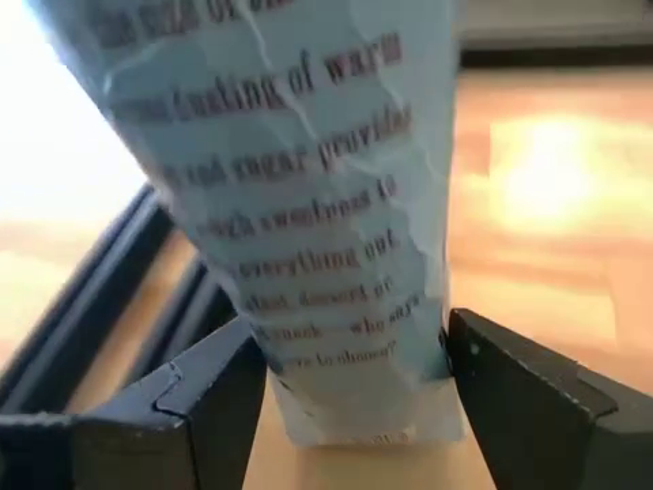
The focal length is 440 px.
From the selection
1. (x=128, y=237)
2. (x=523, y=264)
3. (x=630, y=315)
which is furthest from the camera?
(x=128, y=237)

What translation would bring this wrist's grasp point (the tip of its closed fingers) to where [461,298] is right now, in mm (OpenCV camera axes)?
(48, 2, 74)

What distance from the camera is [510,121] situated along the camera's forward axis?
24.8 cm

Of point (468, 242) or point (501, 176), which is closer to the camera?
point (468, 242)

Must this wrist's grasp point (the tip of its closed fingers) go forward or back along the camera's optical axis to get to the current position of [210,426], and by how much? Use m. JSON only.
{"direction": "back", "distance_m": 0.043}

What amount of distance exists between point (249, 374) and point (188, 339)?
86 millimetres

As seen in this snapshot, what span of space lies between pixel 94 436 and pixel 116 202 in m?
0.25

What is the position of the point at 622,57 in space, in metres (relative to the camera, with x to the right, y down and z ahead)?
(0.173, -0.110, 0.260)

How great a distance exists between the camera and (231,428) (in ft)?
0.25

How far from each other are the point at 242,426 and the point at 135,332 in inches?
5.07

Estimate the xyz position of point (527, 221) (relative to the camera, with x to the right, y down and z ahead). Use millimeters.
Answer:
(91, -11, 202)

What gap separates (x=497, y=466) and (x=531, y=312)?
10.4cm

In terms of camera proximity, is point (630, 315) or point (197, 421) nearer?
point (197, 421)

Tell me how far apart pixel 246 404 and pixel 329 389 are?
0.064 feet

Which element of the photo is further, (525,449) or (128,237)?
(128,237)

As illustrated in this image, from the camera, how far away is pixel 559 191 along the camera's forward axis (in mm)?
210

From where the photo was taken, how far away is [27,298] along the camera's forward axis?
22.2 cm

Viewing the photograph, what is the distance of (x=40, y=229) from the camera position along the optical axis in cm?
25.9

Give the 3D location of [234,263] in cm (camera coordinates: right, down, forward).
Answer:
(-1.4, 0.3, 6.9)

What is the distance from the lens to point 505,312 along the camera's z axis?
0.578ft

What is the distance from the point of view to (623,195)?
0.660ft

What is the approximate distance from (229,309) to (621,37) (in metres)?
0.27

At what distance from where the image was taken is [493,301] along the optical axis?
180 mm

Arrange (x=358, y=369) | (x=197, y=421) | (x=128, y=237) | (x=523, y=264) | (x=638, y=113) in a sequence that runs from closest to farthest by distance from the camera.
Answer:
(x=197, y=421) < (x=358, y=369) < (x=523, y=264) < (x=128, y=237) < (x=638, y=113)

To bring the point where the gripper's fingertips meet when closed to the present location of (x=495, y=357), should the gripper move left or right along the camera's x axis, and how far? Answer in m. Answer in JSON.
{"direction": "right", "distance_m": 0.023}

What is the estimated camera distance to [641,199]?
19.8cm

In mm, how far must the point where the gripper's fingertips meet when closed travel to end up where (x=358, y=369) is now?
20
